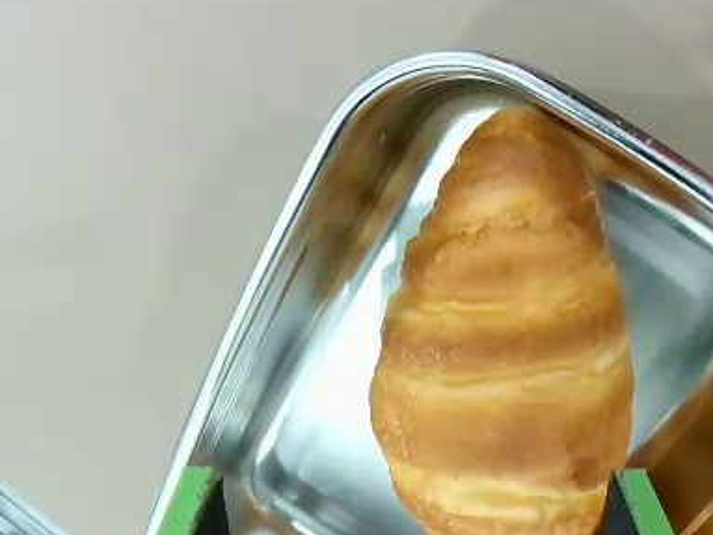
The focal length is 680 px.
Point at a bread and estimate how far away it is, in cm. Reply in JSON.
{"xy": [501, 384], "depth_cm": 14.9}
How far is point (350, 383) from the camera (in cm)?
20.5
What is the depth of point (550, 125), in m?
0.153
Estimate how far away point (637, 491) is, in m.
0.122
